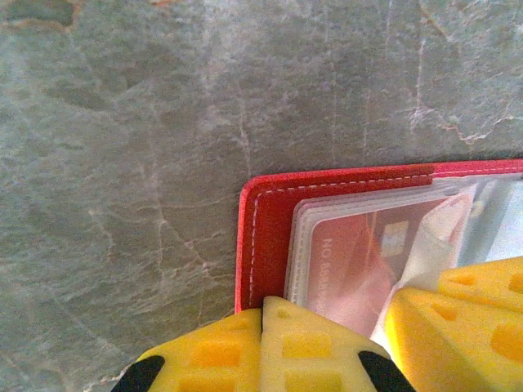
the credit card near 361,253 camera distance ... 0.089 m
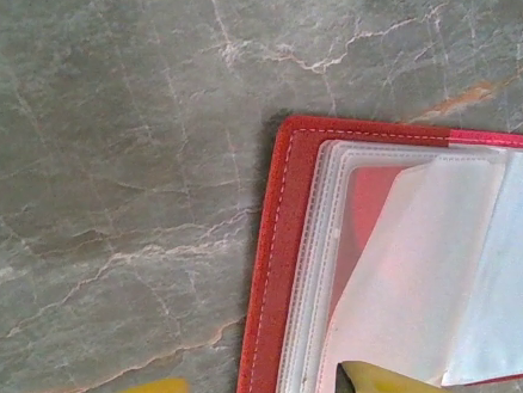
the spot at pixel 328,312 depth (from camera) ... 0.146 m
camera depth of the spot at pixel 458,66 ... 0.146 m
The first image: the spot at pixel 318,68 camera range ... 0.074 m
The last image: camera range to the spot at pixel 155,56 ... 0.114 m
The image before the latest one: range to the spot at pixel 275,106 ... 0.074 m
